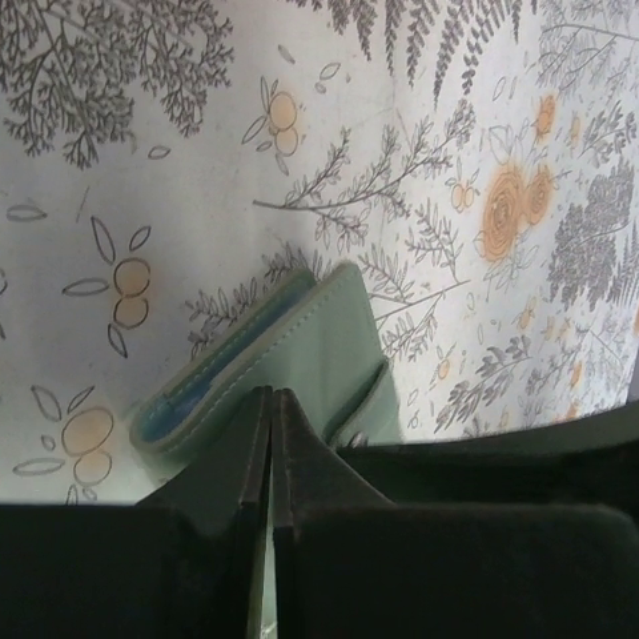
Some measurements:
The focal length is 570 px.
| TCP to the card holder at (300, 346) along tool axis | 1.8 centimeters. |
